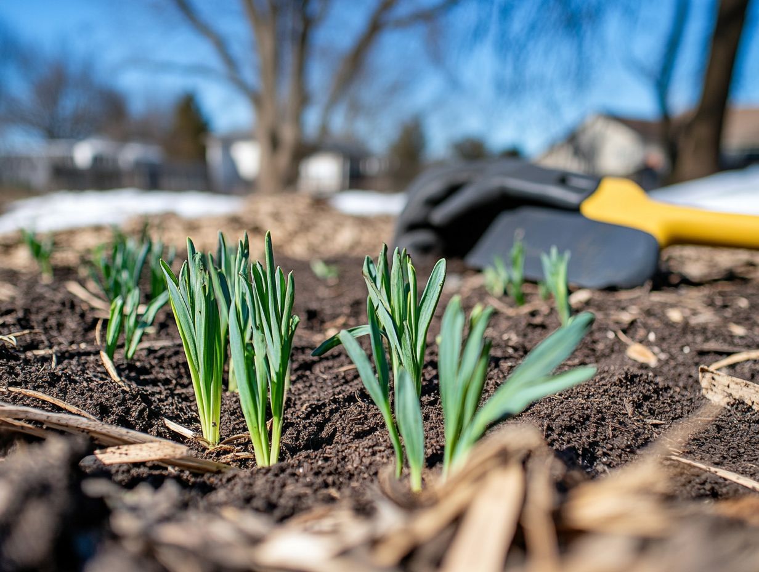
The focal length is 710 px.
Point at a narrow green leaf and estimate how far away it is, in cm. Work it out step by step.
Location: (411, 426)
Edges: (401, 368), (418, 490)
Apparent size = √((418 - 401)² + (490 - 368)²) = 123 px
Real size ≈ 4.3 cm
Distance = focal length · real size / apparent size = 710 · 4.3 / 123 = 24.8 cm
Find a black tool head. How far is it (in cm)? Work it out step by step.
Location: (576, 237)
Edges: (485, 232), (658, 260)
Apparent size = √((658 - 485)² + (260 - 232)²) = 175 px
Real size ≈ 15.0 cm
Distance = focal length · real size / apparent size = 710 · 15.0 / 175 = 60.9 cm
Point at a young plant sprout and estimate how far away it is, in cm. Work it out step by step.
Location: (401, 345)
Edges: (396, 249), (412, 489)
Apparent size = √((412 - 396)² + (489 - 249)²) = 241 px
Real size ≈ 9.8 cm
Distance = focal length · real size / apparent size = 710 · 9.8 / 241 = 28.9 cm
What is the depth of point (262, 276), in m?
0.29
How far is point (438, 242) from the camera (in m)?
0.73
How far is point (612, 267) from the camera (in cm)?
58.1
